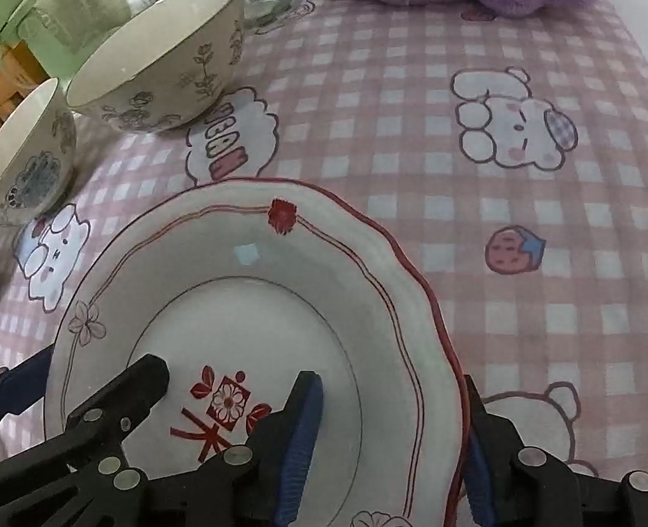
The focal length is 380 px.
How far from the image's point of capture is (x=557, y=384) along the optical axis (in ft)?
0.362

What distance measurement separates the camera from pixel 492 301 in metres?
0.130

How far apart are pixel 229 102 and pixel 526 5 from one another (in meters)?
0.211

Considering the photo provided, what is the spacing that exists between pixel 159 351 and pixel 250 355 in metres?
0.046

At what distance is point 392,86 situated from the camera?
19.3 cm

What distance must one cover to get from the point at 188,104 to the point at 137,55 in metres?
0.090

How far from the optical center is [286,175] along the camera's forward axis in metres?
0.183

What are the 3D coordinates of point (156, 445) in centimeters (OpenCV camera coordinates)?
(-7.2, 7.2, 13.2)

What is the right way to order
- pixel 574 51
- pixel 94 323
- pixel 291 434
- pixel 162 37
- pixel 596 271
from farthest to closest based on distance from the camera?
pixel 162 37
pixel 574 51
pixel 94 323
pixel 596 271
pixel 291 434

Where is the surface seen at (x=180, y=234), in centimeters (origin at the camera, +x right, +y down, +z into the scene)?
(-5.9, -1.2, 14.7)

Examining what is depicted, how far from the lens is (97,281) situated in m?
0.151

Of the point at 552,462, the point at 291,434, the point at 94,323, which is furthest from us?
the point at 94,323

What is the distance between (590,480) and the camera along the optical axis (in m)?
0.058

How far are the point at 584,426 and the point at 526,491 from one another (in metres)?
0.064

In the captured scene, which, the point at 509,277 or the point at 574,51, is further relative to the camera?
the point at 574,51

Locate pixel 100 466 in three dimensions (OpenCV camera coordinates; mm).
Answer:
(-59, 48, 73)

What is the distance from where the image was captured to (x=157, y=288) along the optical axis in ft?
0.497

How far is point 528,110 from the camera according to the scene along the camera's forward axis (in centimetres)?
16.3

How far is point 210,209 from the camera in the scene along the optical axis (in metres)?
0.144

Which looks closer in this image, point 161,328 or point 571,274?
point 571,274

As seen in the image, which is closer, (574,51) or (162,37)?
(574,51)

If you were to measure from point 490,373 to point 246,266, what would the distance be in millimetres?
98

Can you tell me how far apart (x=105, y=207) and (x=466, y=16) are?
276 mm
